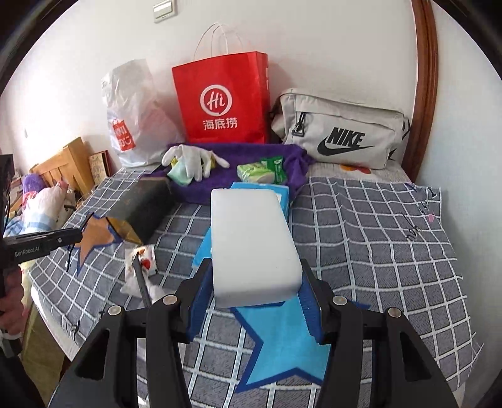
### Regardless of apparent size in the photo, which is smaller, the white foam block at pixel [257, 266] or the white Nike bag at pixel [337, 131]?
The white foam block

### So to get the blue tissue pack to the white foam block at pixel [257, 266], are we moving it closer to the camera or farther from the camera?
Closer

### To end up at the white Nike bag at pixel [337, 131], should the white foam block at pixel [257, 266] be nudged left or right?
Right

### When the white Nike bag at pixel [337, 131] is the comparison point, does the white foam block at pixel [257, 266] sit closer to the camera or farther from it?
Closer

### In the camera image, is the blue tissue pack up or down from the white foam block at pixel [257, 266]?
Up

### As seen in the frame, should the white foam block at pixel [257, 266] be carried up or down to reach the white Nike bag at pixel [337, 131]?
Up

